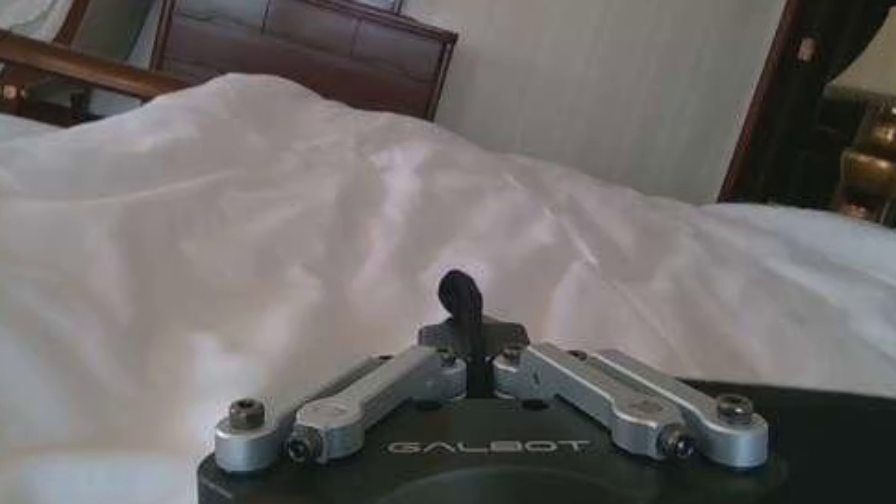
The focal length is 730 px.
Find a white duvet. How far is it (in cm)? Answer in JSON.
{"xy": [56, 306], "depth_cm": 28.2}
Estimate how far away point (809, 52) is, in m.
3.47
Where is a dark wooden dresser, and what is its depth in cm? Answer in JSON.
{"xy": [228, 19], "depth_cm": 288.0}
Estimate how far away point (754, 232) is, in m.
1.20
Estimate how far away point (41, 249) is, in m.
0.33
